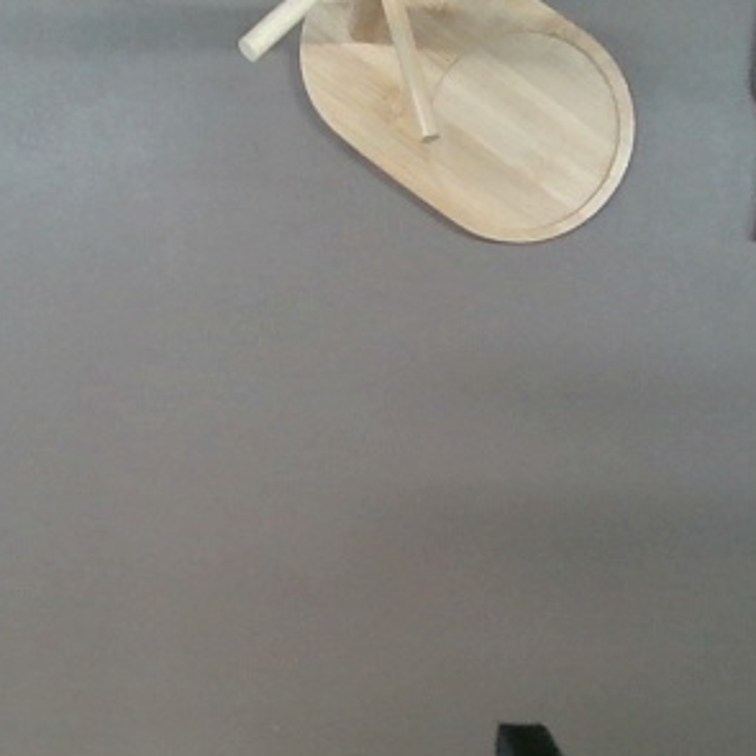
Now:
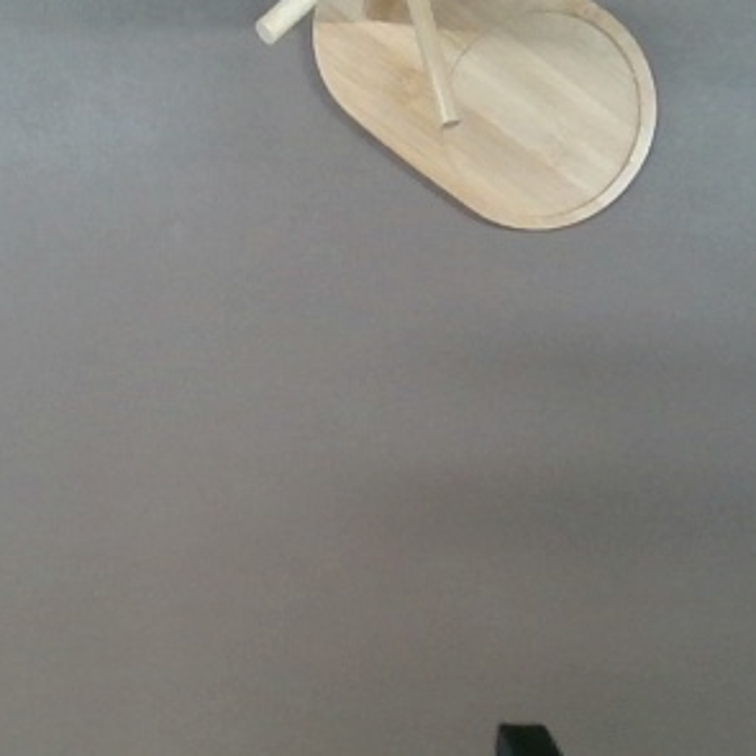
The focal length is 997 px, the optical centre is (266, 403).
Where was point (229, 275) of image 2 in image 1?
[221, 290]
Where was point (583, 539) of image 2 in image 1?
[571, 546]
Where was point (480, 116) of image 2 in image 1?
[463, 132]
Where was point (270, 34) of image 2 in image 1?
[252, 51]
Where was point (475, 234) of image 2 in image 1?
[460, 247]
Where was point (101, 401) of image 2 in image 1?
[97, 414]
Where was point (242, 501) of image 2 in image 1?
[236, 511]
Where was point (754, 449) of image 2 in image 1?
[738, 456]
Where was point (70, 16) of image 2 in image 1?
[65, 40]
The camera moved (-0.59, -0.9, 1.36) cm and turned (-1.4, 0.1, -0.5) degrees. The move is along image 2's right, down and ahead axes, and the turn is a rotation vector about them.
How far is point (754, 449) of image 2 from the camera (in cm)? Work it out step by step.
Match in image 1: (738, 456)
Lens distortion: small
Without the rotation = (738, 456) rotated by (1.4, -0.1, 0.5) degrees = (735, 436)
Parallax in x = 735 - 754 = -19 px
Pixels from centre = 735 - 266 = 469 px
Depth = (focal length × move right - pixels from centre × move ahead) / parallax = (997 × (-0.59) - 469 × 1.36) / (-19) = (-588.23 - 637.84) / (-19) = -1226.07 / (-19) = 64.5 cm
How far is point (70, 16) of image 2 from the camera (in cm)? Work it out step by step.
Match in image 1: (65, 40)
Lens distortion: small
Without the rotation = (65, 40) rotated by (1.4, -0.1, 0.5) degrees = (65, 10)
Parallax in y = 10 - 16 = -6 px, too small to triangulate
Depth ≈ 59.3 cm
